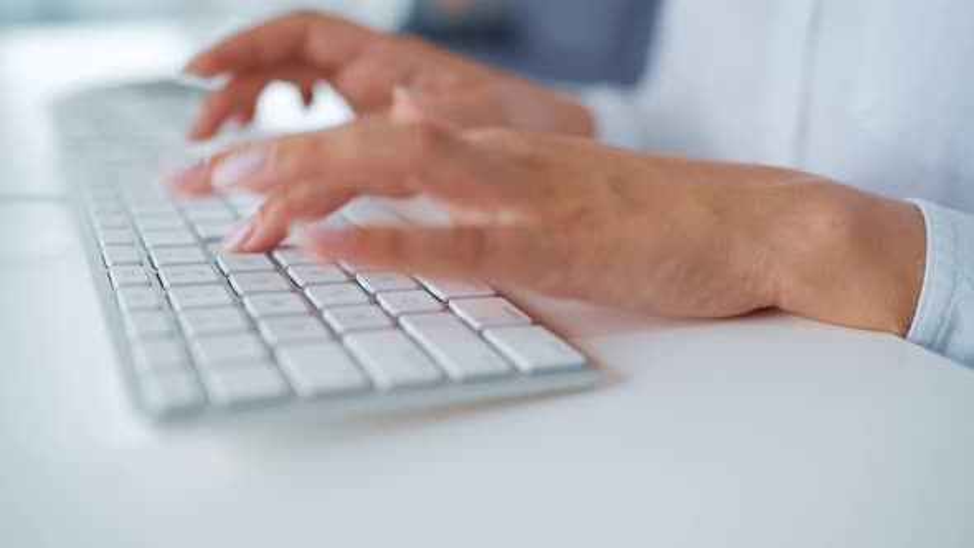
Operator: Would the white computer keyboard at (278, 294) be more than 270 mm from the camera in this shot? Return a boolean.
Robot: True
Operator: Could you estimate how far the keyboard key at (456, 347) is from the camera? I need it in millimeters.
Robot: 430 mm.
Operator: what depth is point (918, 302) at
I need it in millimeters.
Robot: 488 mm.
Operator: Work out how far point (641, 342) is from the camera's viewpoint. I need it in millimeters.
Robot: 470 mm.
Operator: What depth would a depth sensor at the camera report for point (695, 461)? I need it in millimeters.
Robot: 398 mm.
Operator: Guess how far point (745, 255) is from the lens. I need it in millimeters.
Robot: 488 mm.
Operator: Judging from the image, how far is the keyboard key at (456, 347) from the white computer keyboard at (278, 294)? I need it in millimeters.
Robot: 68 mm.
